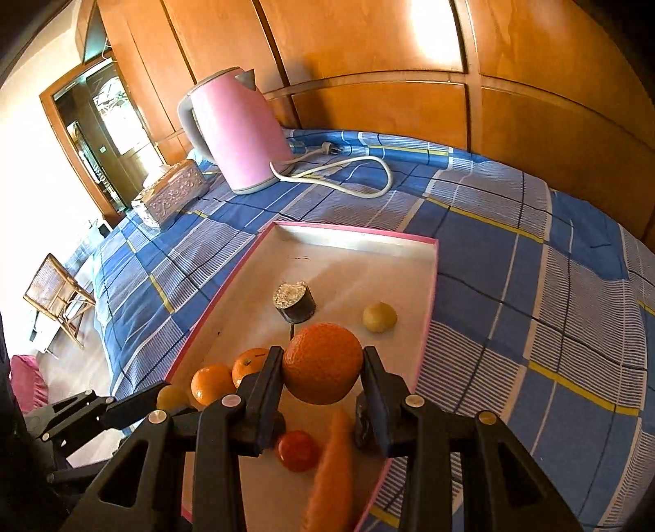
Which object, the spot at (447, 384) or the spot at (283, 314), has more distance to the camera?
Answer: The spot at (283, 314).
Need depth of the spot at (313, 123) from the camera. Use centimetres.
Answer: 47.2 centimeters.
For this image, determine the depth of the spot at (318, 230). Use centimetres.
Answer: 27.0 centimeters.
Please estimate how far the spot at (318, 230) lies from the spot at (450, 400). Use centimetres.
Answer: 20.9 centimeters.
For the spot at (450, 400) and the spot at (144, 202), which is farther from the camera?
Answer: The spot at (144, 202).
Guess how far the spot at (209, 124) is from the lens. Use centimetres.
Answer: 34.0 centimeters.
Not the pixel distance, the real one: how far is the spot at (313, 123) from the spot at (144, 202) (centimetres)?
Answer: 40.8 centimeters.
